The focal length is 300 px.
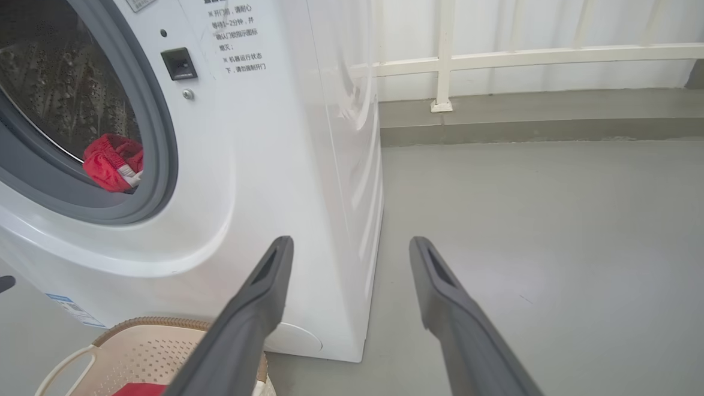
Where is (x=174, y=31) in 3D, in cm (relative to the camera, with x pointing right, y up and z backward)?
(-12.9, 12.1, -21.5)

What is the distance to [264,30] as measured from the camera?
0.621 feet

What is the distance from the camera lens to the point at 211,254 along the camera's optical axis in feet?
1.101

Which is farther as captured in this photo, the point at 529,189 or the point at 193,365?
the point at 529,189

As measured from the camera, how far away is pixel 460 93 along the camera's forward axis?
1242 millimetres

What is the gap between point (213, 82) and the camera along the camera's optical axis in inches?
9.10

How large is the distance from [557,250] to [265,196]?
0.643 meters

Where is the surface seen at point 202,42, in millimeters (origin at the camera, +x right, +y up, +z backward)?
(-99, 103, -198)

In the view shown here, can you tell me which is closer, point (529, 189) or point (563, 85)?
point (529, 189)

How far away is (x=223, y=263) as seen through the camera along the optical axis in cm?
34.4

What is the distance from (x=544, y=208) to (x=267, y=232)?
72.3 cm

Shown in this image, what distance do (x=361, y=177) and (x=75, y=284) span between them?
1.677ft

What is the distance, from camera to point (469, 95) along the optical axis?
4.078 feet

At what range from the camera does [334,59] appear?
293mm

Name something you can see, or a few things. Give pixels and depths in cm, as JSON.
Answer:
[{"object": "big white front-loading washing machine", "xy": [294, 161], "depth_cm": 24.1}, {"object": "printed notice", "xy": [235, 33], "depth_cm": 19.3}, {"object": "low grey kerb", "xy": [559, 110], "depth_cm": 102.6}, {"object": "white railing", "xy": [528, 56], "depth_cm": 102.8}]

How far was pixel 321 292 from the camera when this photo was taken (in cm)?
34.5

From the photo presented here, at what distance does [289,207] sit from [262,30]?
0.141 metres

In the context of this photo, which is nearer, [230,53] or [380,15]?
[230,53]
